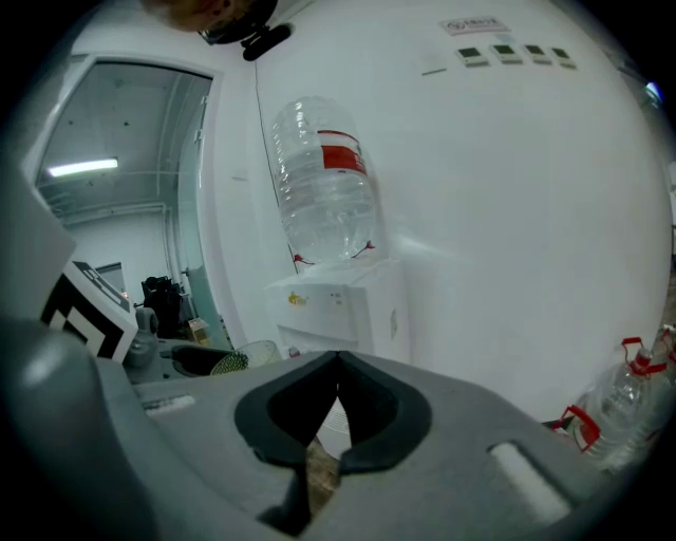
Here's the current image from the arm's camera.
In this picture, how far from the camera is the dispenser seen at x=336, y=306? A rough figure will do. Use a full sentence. The camera sees the dispenser seen at x=336, y=306 at a depth of 26 cm.
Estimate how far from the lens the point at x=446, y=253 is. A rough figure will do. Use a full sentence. The range from the camera to the point at x=446, y=253 is 39 cm.
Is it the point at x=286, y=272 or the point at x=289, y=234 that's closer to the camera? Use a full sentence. Looking at the point at x=286, y=272 and the point at x=289, y=234, what sits nearer the lens is the point at x=289, y=234.
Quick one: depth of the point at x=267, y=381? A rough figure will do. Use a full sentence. From the lens, the point at x=267, y=381 is about 6 cm away.
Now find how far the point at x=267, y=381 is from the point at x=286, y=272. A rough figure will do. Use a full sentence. From the point at x=286, y=272 to the point at x=267, y=381 it is 72 cm.
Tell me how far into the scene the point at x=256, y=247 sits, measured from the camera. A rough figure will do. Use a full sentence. From the viewpoint of this photo, the point at x=256, y=247 is 83 cm away.
